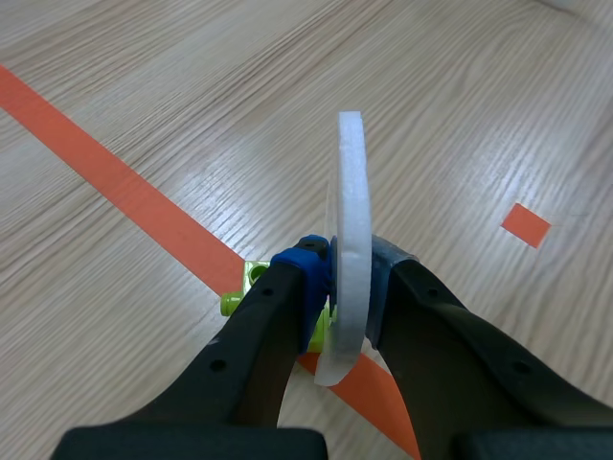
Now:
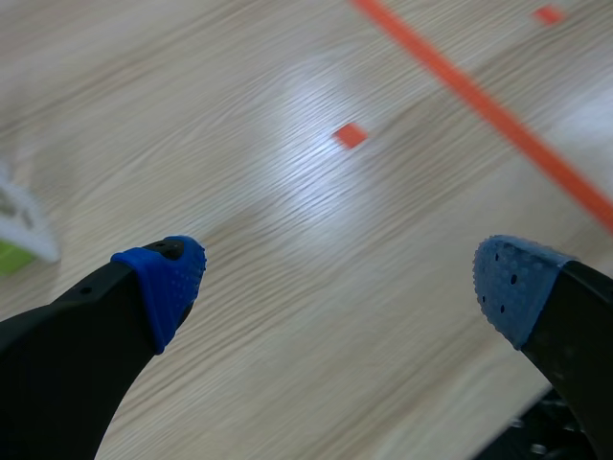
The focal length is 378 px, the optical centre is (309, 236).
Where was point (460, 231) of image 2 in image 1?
out of view
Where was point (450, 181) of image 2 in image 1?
out of view
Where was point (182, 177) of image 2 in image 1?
out of view
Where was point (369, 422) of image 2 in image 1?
out of view
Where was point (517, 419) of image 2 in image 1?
out of view
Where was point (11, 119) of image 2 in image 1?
out of view
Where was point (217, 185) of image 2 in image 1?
out of view
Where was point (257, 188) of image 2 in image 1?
out of view
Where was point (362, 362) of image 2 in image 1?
out of view
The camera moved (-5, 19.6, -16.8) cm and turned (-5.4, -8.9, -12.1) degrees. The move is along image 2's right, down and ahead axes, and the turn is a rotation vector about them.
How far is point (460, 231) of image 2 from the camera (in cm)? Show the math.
Same point in image 1: out of view, so can't triangulate
Depth by eye ≈ 26.9 cm
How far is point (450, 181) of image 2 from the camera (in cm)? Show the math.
Same point in image 1: out of view, so can't triangulate
Depth by eye ≈ 28.3 cm
